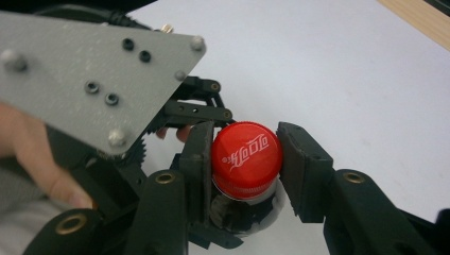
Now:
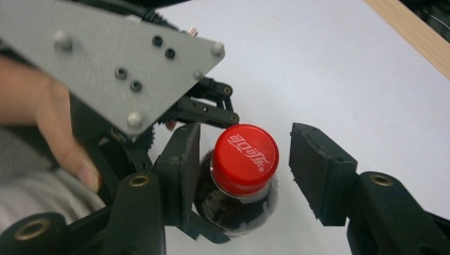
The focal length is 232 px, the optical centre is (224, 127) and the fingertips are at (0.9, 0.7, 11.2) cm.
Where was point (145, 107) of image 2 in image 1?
[127, 122]
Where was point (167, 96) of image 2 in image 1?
[149, 104]
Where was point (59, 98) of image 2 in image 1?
[33, 125]
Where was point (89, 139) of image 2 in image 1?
[74, 163]
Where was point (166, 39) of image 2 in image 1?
[137, 41]
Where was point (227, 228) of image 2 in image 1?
[239, 231]
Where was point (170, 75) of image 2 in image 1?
[149, 81]
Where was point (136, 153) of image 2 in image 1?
[128, 170]
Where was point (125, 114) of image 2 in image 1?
[105, 133]
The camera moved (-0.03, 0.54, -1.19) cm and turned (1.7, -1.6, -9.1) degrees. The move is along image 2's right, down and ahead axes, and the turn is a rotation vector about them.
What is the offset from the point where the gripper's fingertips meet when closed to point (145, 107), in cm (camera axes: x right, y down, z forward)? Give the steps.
Match in image 1: (127, 122)
Lens distortion: small
With the camera's turn undone = (127, 122) rotated by (-1.7, 1.6, 9.1) degrees = (136, 114)
Shift in x = 136 − 145 = -9 px, too small to triangulate
Estimated depth ≈ 9.6 cm
Right of the camera = (x − centre x) × depth / focal length = (145 − 224) × 9.6 / 232 = -3.3 cm
Down from the camera = (y − centre y) × depth / focal length = (107 − 127) × 9.6 / 232 = -0.8 cm
From the fingertips = (right, down, depth) − fingertips = (-3.3, -0.8, 9.6) − (0.9, 0.7, 11.2) = (-4.2, -1.5, -1.6) cm
Between the fingers? no
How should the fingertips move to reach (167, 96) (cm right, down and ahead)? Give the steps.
Match in image 1: (149, 104)
Lens distortion: small
With the camera's turn undone = (149, 104) rotated by (-1.7, 1.6, 9.1) degrees = (160, 100)
Shift in x = 160 − 167 = -7 px, too small to triangulate
Estimated depth ≈ 10.0 cm
Right of the camera = (x − centre x) × depth / focal length = (167 − 224) × 10.0 / 232 = -2.5 cm
Down from the camera = (y − centre y) × depth / focal length = (96 − 127) × 10.0 / 232 = -1.3 cm
From the fingertips = (right, down, depth) − fingertips = (-2.5, -1.3, 10.0) − (0.9, 0.7, 11.2) = (-3.4, -2.0, -1.2) cm
Between the fingers? no
